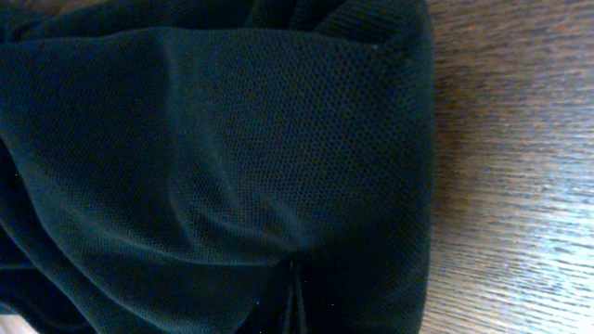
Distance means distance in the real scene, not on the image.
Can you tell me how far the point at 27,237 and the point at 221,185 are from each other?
104 mm

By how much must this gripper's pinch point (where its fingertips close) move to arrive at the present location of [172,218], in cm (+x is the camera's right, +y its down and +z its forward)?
(-4.1, -1.7, 0.6)

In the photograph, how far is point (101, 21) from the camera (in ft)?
0.353

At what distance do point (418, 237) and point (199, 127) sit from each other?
6.6 centimetres

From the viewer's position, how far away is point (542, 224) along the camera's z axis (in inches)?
2.59

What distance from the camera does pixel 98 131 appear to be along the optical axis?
0.325ft

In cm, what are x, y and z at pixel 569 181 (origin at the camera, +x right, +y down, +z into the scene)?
(5.6, 0.3, 6.1)

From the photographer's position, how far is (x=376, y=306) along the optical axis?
3.28 inches

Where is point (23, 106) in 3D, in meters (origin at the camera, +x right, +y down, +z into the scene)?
(-0.091, -0.020, 0.100)

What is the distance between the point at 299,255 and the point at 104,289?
0.083m

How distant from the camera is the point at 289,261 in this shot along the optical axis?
90 millimetres

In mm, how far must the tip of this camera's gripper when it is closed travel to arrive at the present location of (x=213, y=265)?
30

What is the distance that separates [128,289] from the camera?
114 mm

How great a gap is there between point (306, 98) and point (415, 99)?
24mm

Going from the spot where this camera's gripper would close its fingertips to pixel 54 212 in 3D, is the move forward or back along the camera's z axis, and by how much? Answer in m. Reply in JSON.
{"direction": "forward", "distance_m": 0.018}

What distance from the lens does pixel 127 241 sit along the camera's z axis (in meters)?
0.108

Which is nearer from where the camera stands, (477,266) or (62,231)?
(477,266)

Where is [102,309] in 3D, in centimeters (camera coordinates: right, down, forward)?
(-8.3, 6.2, 12.8)

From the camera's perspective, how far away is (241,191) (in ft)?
0.274

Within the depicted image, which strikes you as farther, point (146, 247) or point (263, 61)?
point (146, 247)

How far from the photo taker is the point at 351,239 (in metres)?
0.079

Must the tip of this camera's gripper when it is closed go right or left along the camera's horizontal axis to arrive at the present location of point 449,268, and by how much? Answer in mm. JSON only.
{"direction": "right", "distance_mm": 42}

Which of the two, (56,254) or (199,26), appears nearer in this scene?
(199,26)

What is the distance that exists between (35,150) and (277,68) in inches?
3.66

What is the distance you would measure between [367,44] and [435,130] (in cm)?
2.6

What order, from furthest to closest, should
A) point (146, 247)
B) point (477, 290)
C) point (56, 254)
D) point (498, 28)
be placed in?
point (56, 254) → point (146, 247) → point (477, 290) → point (498, 28)

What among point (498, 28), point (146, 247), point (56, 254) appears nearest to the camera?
point (498, 28)
